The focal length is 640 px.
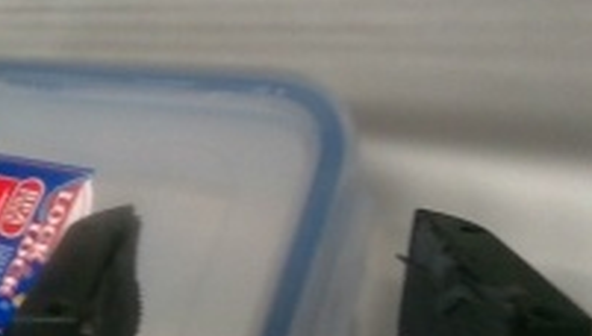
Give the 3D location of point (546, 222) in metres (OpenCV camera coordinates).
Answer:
(0.057, 0.013, 0.155)

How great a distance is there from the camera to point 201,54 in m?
0.219

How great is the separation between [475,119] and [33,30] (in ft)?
0.580

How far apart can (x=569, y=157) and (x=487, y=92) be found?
1.12 inches

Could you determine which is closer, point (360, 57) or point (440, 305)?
point (440, 305)

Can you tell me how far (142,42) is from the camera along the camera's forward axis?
232 millimetres

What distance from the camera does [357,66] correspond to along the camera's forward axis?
0.649 feet

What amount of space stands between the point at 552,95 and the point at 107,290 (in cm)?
13.6

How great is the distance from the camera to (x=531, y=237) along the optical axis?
0.154 metres

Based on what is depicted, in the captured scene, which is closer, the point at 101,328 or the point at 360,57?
the point at 101,328

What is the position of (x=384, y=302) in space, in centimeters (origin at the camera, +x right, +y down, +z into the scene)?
(2.0, 3.2, 15.4)

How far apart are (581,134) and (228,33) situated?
0.372 ft

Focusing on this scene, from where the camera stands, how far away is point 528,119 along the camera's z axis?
0.566 ft

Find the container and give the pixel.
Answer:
(201, 175)

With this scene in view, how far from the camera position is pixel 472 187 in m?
0.165

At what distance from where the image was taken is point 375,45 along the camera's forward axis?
0.201 m

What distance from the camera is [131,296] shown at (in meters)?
0.088
